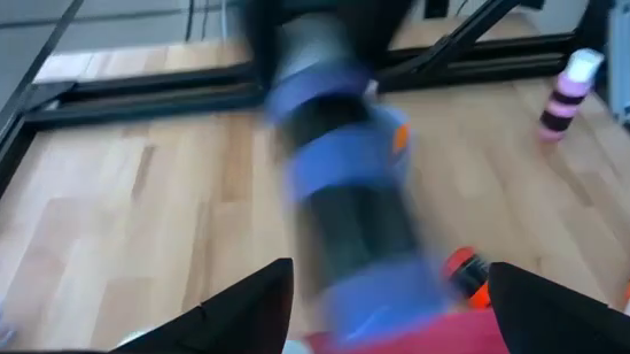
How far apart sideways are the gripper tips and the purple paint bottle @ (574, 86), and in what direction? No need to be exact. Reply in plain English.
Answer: 21 cm to the right, more or less.
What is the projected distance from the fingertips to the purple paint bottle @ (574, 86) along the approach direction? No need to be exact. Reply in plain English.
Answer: Still 31 cm.
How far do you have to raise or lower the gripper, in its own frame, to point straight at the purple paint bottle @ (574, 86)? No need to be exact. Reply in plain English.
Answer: Move 5 cm up.
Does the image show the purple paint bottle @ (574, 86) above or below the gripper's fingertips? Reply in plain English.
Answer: The purple paint bottle @ (574, 86) appears above the gripper's fingertips in the image.
